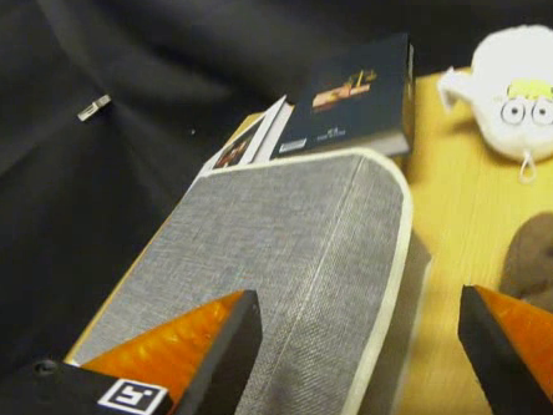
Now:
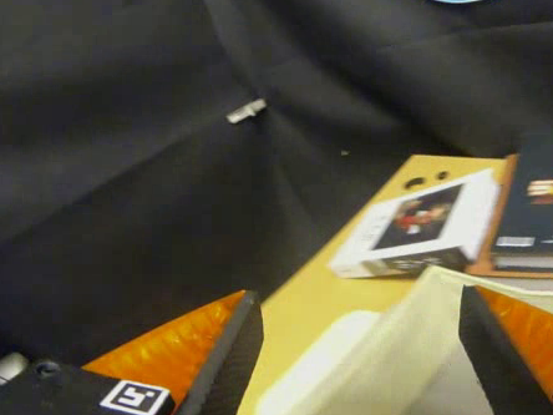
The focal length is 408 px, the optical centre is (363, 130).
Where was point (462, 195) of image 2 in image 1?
[262, 124]
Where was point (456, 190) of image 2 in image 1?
[259, 123]
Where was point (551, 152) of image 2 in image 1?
[333, 69]
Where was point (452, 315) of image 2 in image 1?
[244, 219]
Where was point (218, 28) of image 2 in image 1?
[58, 33]
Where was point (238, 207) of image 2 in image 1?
[107, 199]
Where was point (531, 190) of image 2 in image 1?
[314, 102]
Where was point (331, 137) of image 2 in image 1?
[175, 116]
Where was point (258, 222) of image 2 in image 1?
[129, 210]
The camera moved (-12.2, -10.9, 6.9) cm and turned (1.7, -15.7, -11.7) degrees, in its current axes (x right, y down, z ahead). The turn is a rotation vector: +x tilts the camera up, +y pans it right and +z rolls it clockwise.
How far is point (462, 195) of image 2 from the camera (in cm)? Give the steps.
In image 1: (262, 124)
Lens distortion: too large to triangulate
Depth by eye ≈ 56.9 cm
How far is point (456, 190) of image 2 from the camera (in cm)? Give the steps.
In image 1: (259, 123)
Lens distortion: too large to triangulate
Depth by eye ≈ 59.1 cm
